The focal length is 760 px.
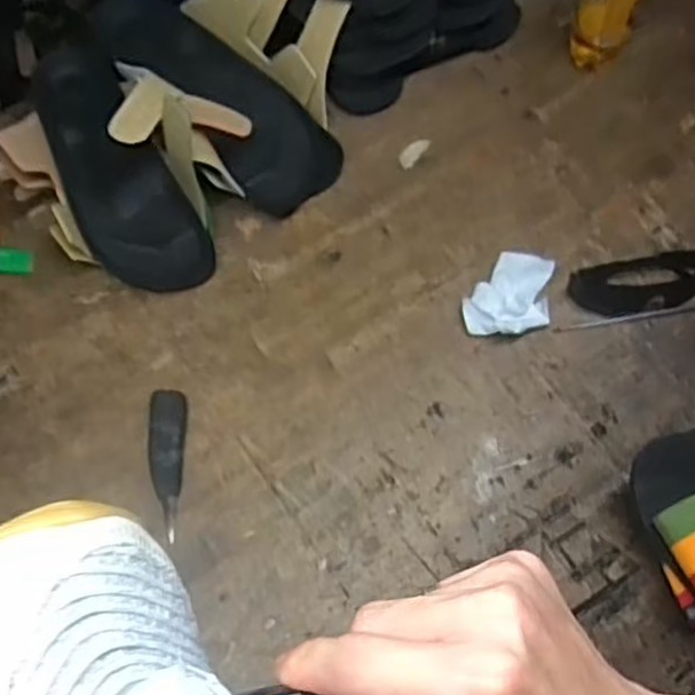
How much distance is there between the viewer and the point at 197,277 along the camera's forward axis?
2.448ft

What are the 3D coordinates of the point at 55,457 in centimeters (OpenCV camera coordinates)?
(-26.1, 10.0, 68.7)

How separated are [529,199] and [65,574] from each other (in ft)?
2.20

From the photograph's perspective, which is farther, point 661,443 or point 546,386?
point 546,386

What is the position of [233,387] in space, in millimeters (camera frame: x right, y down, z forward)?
(-105, 39, 708)

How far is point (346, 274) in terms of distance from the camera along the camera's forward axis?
0.76 metres

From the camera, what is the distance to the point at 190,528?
0.65 m

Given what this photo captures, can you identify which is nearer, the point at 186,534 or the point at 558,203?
the point at 186,534

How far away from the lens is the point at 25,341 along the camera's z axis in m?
0.73

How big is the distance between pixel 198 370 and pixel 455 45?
42.5 centimetres

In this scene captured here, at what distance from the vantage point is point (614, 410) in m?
0.70

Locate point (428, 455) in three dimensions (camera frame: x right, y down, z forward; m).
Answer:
(0.073, 0.098, 0.679)

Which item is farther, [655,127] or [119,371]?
[655,127]

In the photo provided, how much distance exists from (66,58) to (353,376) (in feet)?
1.42

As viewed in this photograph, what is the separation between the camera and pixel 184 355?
722 millimetres

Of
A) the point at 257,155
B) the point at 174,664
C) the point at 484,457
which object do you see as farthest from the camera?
the point at 257,155

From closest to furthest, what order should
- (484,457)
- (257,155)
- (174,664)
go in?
(174,664) < (484,457) < (257,155)

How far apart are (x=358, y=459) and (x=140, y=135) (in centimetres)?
32.3

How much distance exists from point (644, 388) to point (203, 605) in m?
0.44

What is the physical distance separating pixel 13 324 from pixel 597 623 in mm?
596

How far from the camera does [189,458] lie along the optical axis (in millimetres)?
679

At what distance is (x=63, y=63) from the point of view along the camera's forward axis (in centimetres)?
82.5

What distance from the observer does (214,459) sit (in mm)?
679
